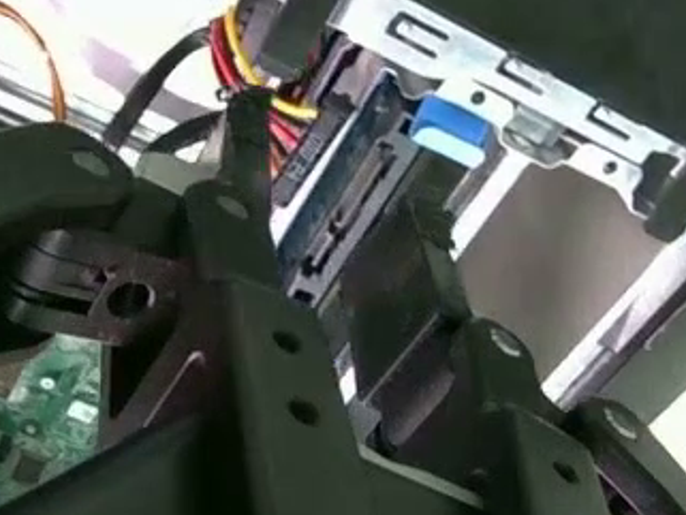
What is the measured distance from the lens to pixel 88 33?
331 mm

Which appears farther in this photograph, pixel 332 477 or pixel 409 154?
pixel 409 154

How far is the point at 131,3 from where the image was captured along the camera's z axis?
0.325 metres

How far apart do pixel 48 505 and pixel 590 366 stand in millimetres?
172

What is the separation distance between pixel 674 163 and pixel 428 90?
0.180ft

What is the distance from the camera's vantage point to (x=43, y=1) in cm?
32.2

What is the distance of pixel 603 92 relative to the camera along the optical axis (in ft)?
0.563

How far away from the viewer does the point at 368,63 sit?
0.203m

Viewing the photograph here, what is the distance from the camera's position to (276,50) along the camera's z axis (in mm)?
167

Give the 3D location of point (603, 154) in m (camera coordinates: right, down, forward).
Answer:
(0.057, -0.023, 0.194)

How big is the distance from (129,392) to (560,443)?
0.053m

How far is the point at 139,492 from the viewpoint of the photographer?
7.1cm

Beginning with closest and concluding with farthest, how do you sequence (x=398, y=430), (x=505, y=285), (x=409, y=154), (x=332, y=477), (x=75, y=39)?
(x=332, y=477) → (x=398, y=430) → (x=409, y=154) → (x=505, y=285) → (x=75, y=39)

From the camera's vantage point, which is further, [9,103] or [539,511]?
[9,103]

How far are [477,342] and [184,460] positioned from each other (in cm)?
6.2

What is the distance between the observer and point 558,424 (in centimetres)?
12.0

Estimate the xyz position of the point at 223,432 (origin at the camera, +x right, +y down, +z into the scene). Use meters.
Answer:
(-0.011, 0.016, 0.079)

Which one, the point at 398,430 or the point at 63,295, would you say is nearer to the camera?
the point at 63,295

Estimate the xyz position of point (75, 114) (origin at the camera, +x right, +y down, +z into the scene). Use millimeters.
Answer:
(-113, -60, 348)

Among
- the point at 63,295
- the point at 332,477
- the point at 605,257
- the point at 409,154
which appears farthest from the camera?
the point at 605,257

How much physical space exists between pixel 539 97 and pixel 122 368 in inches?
4.20

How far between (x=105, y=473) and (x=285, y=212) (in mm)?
144

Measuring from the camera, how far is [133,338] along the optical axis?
0.109 metres
